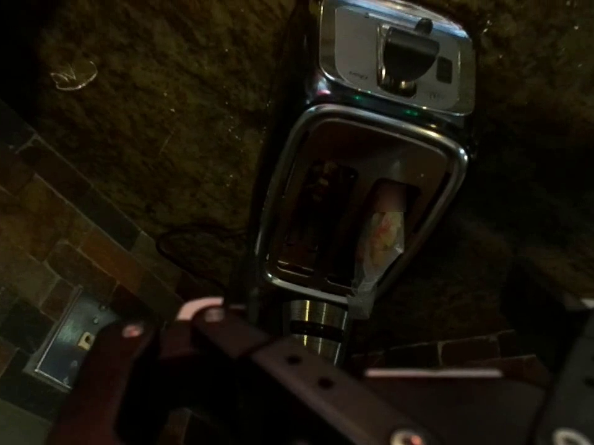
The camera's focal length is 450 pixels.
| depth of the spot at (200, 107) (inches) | 21 |
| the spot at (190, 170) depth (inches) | 23 |
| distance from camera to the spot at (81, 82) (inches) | 21 |
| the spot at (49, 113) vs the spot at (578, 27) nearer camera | spot at (578, 27) |
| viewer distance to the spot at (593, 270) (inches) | 25 |
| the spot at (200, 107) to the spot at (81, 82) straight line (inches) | 5 |
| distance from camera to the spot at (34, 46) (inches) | 20 |
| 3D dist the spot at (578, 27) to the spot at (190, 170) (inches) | 18 |
